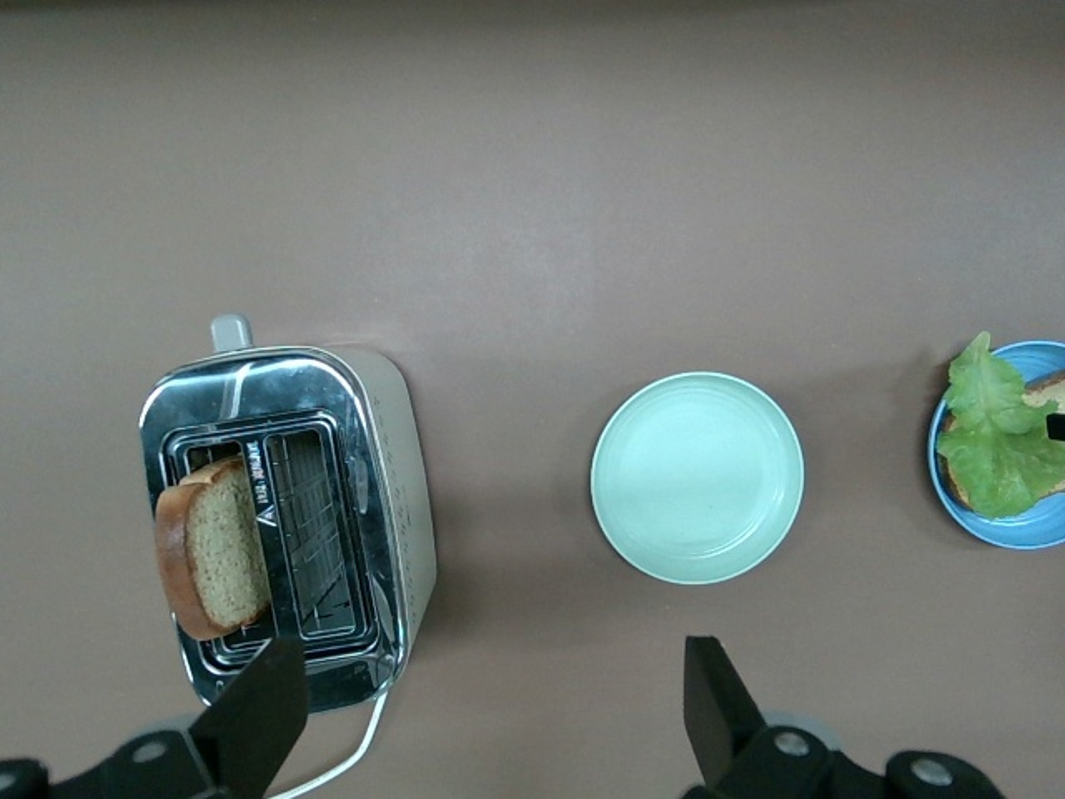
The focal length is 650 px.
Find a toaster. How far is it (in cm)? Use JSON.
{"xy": [320, 420], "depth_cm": 41.6}
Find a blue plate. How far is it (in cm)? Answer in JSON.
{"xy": [1037, 528], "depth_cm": 62.0}
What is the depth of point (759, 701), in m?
0.64
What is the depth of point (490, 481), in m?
0.61
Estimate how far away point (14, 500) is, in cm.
59.2
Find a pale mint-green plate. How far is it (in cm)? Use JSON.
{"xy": [696, 465], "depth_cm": 60.8}
